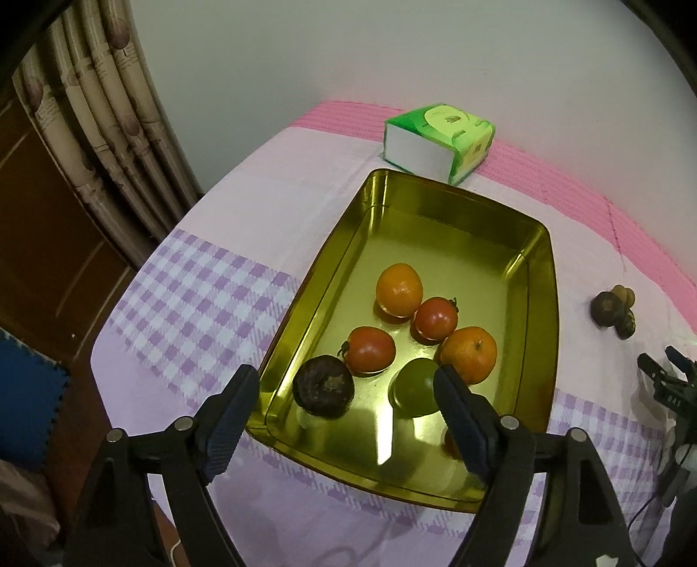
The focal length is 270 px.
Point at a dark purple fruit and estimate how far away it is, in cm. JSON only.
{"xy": [323, 385], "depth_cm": 15.9}
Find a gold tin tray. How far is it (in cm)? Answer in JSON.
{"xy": [488, 218], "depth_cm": 22.3}
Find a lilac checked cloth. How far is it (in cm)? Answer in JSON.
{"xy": [196, 297], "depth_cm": 22.4}
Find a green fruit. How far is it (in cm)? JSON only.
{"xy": [416, 386], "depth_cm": 15.3}
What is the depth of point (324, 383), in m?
0.16
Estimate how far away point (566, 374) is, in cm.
17.4
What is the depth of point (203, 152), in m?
0.75
